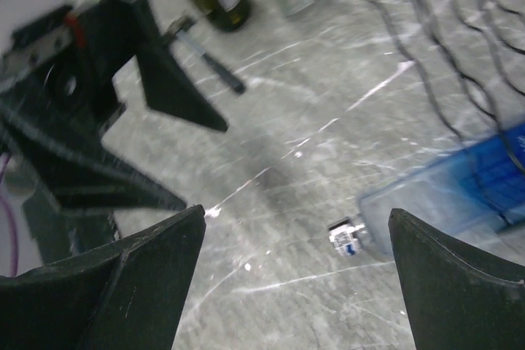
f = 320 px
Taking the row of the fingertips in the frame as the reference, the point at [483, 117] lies above it.
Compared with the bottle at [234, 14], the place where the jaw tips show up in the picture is lower.
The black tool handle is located 31.5 cm from the end effector's fingertips.
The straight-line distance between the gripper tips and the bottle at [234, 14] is 37.2 cm.
